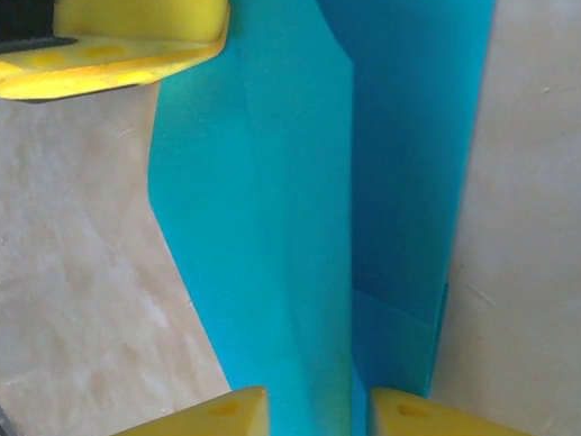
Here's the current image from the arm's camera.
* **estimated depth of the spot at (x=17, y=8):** 8.5 centimetres
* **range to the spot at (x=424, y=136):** 8.6 centimetres
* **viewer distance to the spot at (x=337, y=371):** 9.9 centimetres
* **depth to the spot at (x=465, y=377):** 8.4 centimetres
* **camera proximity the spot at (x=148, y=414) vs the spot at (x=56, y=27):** The spot at (x=56, y=27)
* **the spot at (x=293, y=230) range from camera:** 10.6 centimetres
